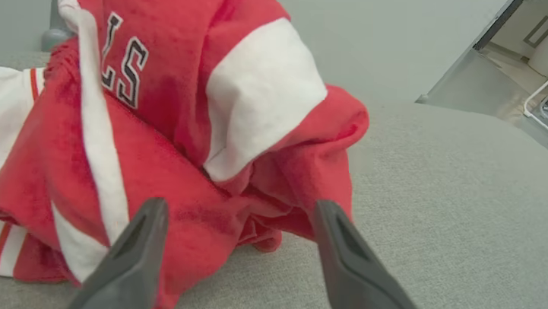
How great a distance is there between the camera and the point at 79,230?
131 mm

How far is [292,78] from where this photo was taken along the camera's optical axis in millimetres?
146

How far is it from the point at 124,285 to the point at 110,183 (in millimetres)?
63

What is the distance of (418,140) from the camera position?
48.8 centimetres

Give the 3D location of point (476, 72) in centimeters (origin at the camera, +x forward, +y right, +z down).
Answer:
(344.9, 171.6, -69.2)

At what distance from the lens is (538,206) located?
51.1 cm

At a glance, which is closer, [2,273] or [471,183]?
[2,273]

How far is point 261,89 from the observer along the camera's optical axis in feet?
0.458

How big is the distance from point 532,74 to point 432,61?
388.5cm

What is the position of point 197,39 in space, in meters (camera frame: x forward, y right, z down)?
(0.134, -0.028, -0.041)

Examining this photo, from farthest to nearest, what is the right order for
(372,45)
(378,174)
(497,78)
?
(497,78)
(372,45)
(378,174)

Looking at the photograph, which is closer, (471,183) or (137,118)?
(137,118)

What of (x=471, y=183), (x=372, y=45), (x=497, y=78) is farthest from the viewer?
(x=497, y=78)

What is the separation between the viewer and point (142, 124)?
149 millimetres

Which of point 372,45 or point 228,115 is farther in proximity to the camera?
point 372,45

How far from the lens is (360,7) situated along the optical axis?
819mm

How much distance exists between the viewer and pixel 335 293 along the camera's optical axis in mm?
88

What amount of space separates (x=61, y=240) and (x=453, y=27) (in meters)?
1.094

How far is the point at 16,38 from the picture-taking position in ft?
1.720

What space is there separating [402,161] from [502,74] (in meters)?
4.066

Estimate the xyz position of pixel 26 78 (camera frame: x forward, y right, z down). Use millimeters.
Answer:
(237, -168, -52)

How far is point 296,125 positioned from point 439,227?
0.270m

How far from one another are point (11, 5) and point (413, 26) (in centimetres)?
83.5
